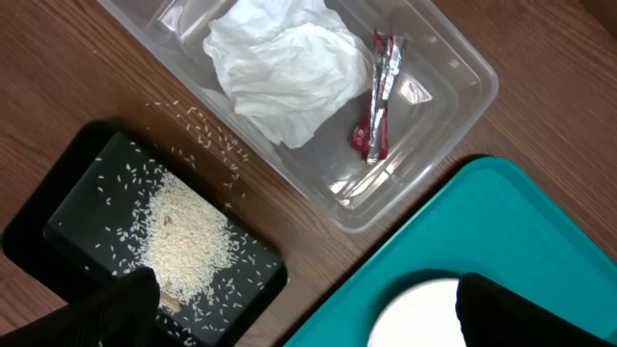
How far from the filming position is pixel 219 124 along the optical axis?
1.173ft

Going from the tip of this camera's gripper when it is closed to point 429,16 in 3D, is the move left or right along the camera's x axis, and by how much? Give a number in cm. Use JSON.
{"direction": "right", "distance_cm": 9.9}

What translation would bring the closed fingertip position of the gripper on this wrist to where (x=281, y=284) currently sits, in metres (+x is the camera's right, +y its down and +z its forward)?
(-0.033, 0.094, 0.268)

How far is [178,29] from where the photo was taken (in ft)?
1.13

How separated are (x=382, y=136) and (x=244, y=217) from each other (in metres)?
0.18

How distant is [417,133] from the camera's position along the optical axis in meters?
0.36

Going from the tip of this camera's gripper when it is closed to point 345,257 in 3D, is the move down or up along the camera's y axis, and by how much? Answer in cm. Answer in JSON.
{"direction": "down", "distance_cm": 6.5}

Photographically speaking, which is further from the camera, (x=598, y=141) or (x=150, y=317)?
(x=598, y=141)

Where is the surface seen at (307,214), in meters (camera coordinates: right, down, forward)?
(-0.005, 0.046, 0.370)

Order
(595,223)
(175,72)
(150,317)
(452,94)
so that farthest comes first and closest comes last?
(595,223) > (452,94) > (175,72) > (150,317)

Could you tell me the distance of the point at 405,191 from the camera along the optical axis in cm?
26.5

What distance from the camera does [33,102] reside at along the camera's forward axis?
1.162ft

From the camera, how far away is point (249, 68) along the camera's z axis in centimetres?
32.1

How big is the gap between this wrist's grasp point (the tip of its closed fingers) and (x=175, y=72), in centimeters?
22.3

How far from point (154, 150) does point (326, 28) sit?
235 millimetres

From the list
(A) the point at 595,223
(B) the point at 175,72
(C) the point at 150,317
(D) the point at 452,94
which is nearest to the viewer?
(C) the point at 150,317

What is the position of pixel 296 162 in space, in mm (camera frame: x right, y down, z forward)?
(-17, -14, 358)

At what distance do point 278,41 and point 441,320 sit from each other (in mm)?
375

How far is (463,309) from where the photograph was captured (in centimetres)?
9.3

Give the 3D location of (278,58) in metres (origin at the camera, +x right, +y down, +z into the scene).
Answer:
(-0.033, -0.119, 0.319)

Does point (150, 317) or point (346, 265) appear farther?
point (346, 265)

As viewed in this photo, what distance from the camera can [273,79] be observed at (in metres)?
0.32

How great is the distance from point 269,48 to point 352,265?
262 millimetres

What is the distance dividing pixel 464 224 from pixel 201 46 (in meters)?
0.37

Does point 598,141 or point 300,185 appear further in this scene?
point 598,141

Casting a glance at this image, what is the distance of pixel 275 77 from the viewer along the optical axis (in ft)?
1.04

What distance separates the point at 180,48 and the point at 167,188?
15.8 cm
